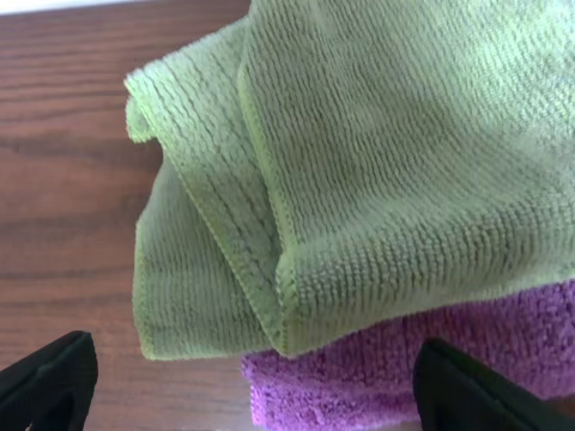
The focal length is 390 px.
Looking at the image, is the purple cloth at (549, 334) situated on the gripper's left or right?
Looks like right.
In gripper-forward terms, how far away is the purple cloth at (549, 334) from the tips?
Roughly 1.0 inches.
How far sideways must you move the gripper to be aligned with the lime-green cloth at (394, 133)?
Approximately 1.7 inches right.
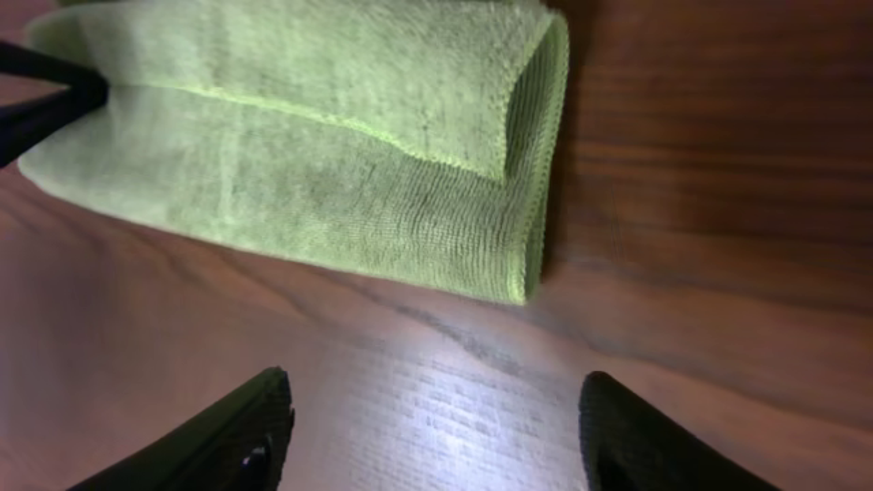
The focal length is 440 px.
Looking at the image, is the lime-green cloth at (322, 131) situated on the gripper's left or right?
Looks like left.
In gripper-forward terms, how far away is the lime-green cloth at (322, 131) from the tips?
Roughly 4.4 inches.
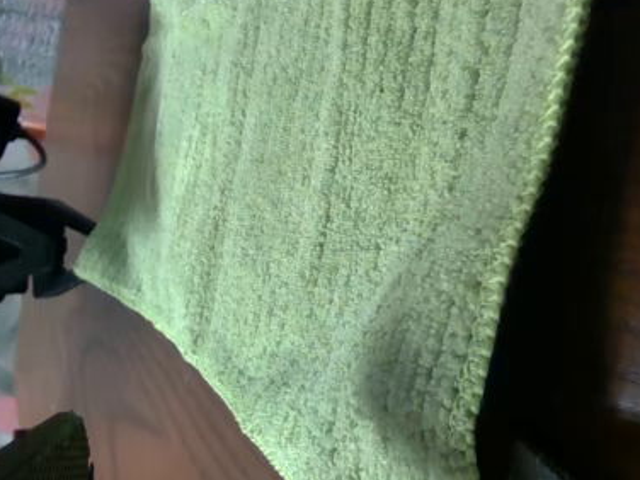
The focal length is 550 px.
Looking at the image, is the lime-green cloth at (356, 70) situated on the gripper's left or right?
Looks like right.
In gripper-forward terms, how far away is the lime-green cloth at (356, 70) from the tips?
Roughly 3.0 inches.
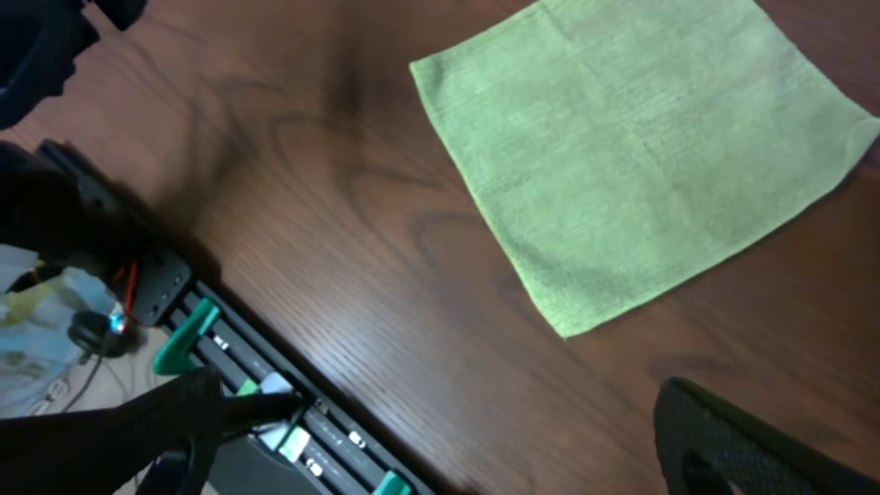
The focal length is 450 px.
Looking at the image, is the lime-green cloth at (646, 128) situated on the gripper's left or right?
Looks like right.
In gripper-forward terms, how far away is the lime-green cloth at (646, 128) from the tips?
Roughly 12.8 inches.
